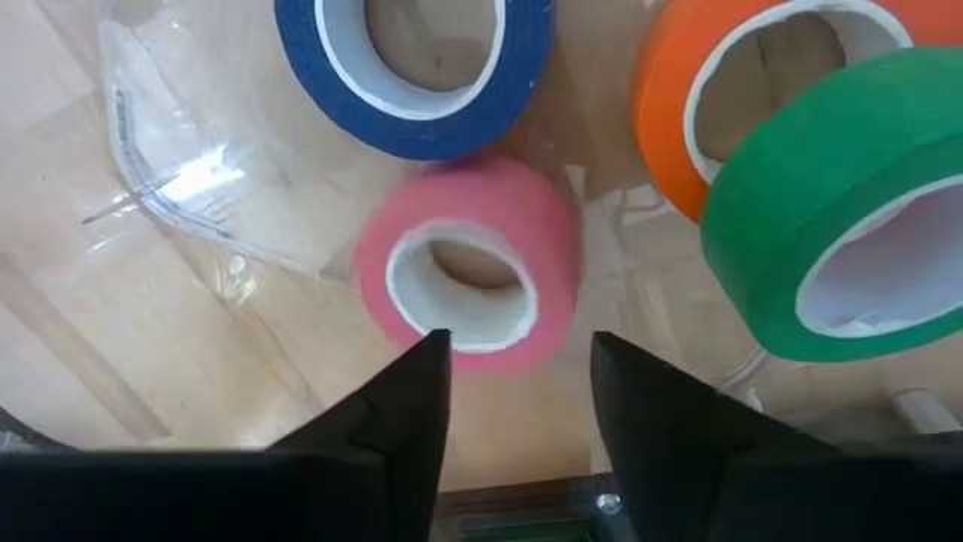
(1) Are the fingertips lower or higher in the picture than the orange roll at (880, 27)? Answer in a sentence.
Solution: In the picture, the fingertips appear lower than the orange roll at (880, 27).
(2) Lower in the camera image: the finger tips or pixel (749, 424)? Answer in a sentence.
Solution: Pixel (749, 424) is lower in the camera image.
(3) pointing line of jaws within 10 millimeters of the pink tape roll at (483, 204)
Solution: No
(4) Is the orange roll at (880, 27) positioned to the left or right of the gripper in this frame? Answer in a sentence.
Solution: The orange roll at (880, 27) is positioned to the gripper's right.
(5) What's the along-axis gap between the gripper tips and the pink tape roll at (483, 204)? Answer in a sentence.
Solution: The fingertips would come level with the pink tape roll at (483, 204) after a forward move of 3.1 centimeters.
